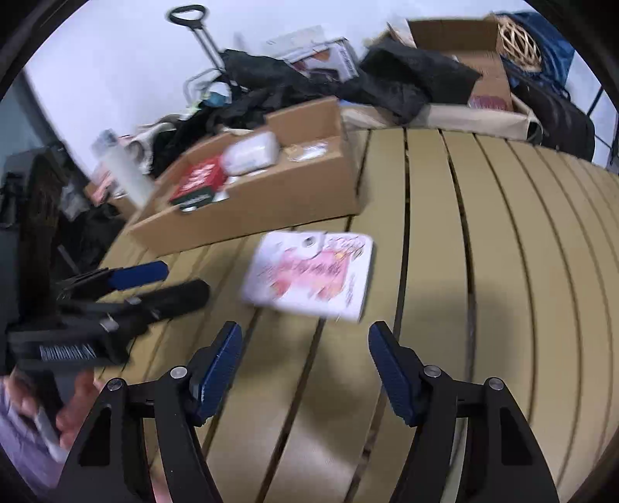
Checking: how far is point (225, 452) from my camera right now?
Around 13.2 cm.
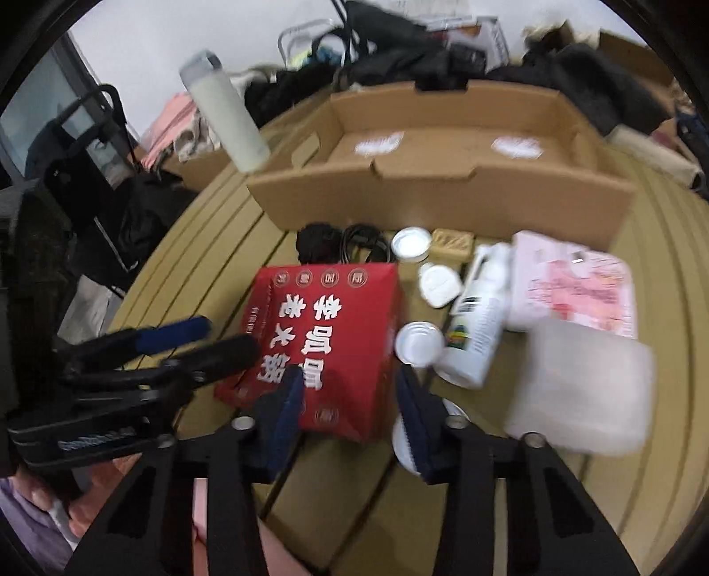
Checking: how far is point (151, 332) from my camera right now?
Around 14.5 cm.
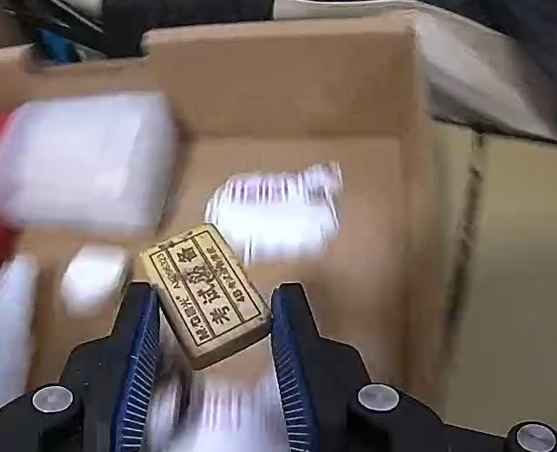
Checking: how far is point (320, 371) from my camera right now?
Around 9.1 cm.
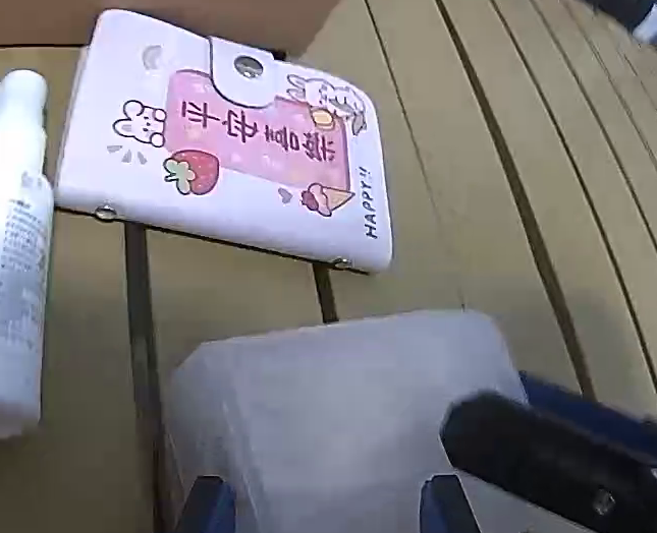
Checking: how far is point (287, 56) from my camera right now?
Around 23.8 cm.
